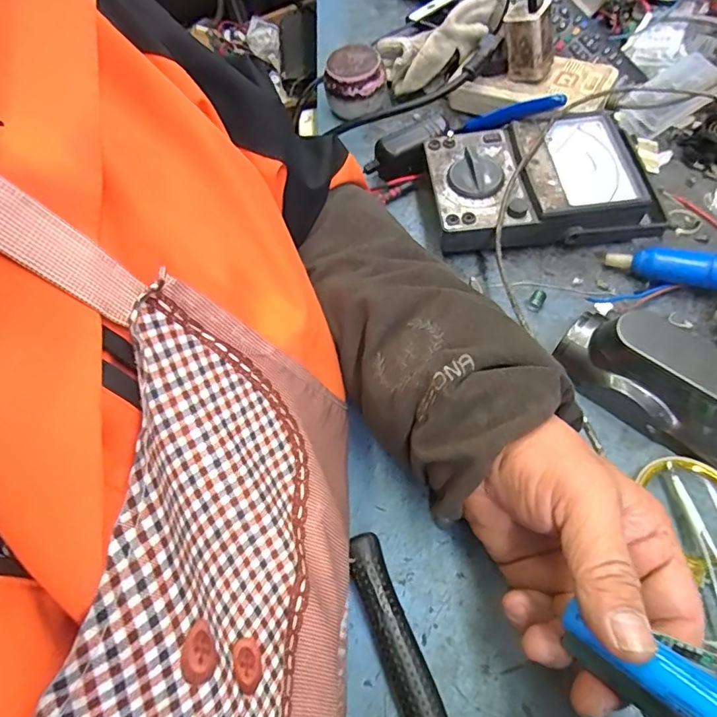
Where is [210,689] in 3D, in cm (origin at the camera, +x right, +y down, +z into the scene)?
(-4.5, 10.0, 15.7)

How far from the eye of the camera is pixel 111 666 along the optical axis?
0.133 metres

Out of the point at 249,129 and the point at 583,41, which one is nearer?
the point at 249,129

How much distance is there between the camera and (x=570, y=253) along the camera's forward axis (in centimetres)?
44.6

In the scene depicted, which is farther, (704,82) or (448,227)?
(704,82)

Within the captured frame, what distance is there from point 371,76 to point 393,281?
30.7cm

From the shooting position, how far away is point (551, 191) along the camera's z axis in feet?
1.368

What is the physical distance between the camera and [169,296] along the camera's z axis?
196 millimetres

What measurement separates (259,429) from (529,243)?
321mm

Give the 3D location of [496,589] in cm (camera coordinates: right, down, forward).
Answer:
(8.3, 14.0, 31.4)

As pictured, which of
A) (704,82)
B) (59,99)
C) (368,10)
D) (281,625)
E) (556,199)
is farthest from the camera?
(368,10)

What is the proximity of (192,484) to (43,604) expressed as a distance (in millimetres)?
55

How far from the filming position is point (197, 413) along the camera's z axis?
7.66 inches

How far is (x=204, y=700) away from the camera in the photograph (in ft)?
0.505

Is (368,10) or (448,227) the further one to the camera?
(368,10)

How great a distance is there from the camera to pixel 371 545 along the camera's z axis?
1.043ft

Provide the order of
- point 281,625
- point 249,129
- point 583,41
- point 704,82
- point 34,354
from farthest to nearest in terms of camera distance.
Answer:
point 583,41
point 704,82
point 249,129
point 281,625
point 34,354

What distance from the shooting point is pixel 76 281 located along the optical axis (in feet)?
0.544

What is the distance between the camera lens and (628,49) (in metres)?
0.536

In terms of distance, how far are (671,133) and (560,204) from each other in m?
0.200

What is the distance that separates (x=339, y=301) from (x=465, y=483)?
13.1 cm

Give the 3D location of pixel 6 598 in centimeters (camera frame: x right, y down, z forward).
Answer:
(-9.5, 6.5, 14.0)

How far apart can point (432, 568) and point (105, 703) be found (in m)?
0.226
